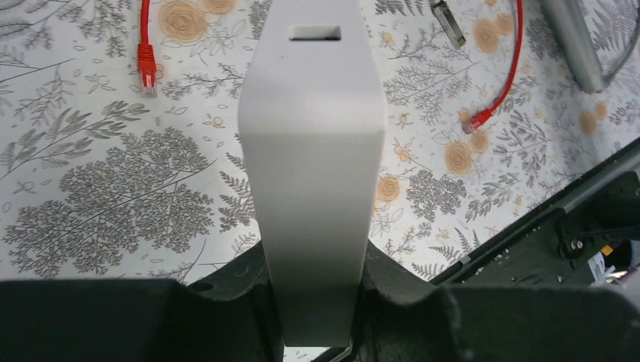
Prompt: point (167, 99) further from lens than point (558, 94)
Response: Nope

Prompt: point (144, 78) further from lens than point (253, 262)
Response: Yep

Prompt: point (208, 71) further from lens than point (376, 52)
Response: Nope

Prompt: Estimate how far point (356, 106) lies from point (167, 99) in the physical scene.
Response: Roughly 27 cm

